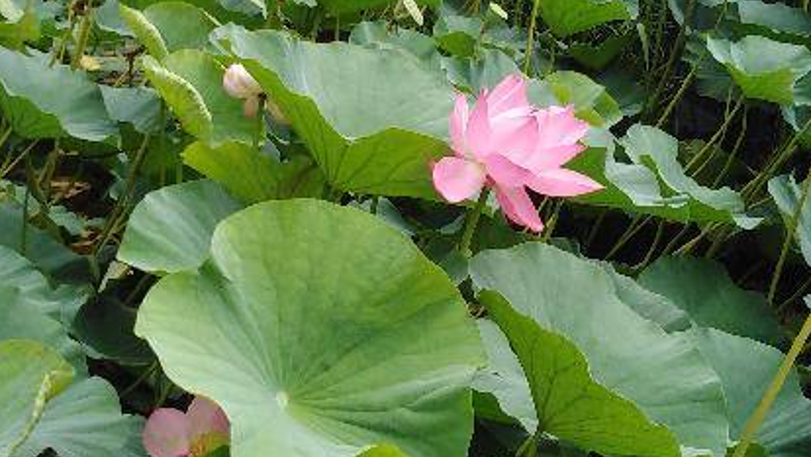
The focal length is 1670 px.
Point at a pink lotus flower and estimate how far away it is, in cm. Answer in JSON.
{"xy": [512, 153], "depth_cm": 171.5}
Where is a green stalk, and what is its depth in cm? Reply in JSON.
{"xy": [786, 367], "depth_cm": 174.2}
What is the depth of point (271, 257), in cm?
172.0
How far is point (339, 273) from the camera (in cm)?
171.7
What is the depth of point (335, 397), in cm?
169.6
